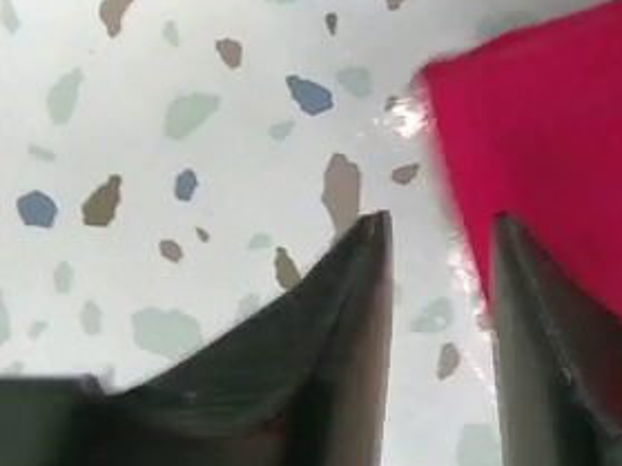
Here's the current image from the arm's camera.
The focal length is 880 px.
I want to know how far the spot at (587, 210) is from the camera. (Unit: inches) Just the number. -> 8.5
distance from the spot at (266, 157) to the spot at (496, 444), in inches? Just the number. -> 4.1
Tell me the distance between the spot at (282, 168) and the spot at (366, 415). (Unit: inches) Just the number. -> 5.7
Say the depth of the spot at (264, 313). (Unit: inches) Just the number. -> 4.1
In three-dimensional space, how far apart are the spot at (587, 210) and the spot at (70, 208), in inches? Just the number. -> 6.5
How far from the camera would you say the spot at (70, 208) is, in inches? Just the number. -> 11.6
